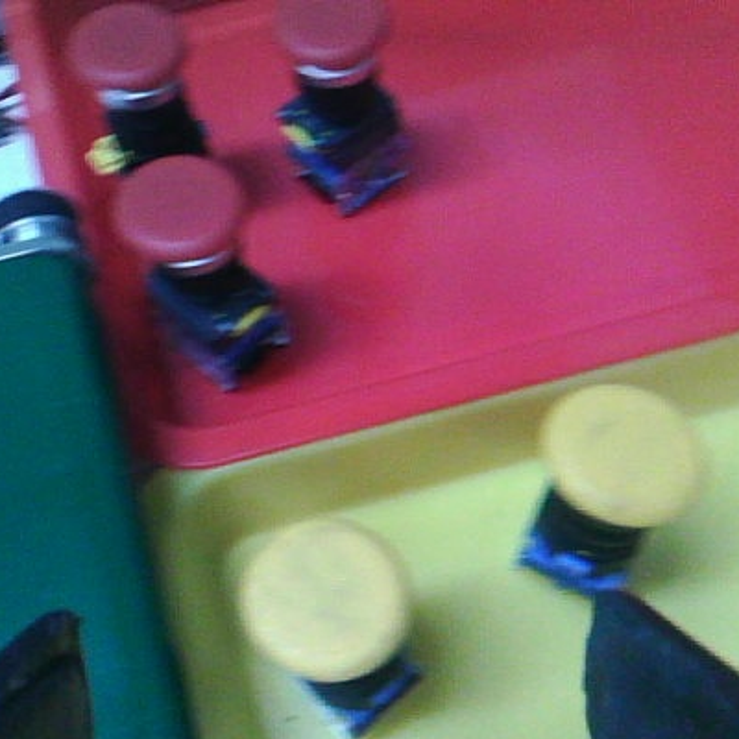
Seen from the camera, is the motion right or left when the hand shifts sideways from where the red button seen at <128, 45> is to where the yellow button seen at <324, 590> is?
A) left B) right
B) right

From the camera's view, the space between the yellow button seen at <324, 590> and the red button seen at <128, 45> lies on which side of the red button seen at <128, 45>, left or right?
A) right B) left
A) right

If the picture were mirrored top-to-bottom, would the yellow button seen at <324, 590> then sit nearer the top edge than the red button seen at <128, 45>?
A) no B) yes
B) yes

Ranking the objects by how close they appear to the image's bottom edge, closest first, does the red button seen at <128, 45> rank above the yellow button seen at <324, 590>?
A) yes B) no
B) no

